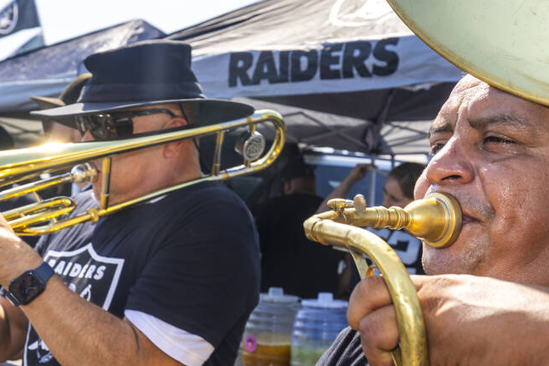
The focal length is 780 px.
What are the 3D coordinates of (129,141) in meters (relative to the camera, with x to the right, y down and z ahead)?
(-0.43, -0.12, 2.31)

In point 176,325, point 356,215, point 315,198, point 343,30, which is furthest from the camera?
point 315,198

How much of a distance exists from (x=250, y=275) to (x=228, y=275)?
82 millimetres

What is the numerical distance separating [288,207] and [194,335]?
3109 mm

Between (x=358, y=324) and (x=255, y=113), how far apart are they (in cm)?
197

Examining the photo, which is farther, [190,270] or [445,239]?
[190,270]

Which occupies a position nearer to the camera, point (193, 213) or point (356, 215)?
point (356, 215)

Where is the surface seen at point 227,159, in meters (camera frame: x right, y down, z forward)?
(-0.19, -0.09, 3.15)

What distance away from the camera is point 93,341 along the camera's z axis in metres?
1.91

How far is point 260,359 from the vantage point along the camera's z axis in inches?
134

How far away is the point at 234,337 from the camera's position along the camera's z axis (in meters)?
2.20

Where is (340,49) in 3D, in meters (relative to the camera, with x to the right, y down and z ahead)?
(0.33, -0.67, 4.02)

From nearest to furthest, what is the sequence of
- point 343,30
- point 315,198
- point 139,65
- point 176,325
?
point 176,325
point 139,65
point 343,30
point 315,198

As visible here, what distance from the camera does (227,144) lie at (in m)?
3.07

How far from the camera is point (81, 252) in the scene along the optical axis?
7.59ft

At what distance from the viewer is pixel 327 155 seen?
817cm

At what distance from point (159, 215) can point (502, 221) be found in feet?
3.96

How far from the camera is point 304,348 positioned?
3132mm

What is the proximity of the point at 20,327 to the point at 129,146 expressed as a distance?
911 millimetres

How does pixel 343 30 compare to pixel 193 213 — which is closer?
pixel 193 213

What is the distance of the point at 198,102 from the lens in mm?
2485

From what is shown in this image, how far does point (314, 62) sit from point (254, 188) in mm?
2525

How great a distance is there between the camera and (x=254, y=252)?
2195 millimetres
